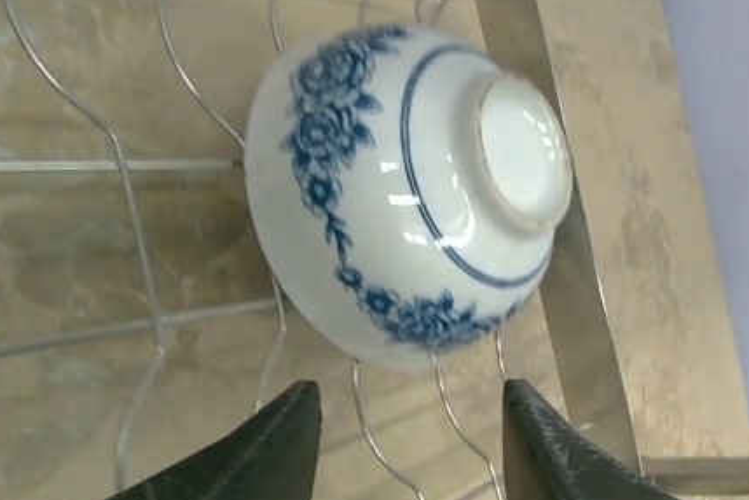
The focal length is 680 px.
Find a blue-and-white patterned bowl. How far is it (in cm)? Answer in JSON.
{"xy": [411, 165], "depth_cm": 18.0}
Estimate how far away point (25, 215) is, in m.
0.194
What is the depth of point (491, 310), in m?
0.206
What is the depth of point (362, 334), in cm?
20.0
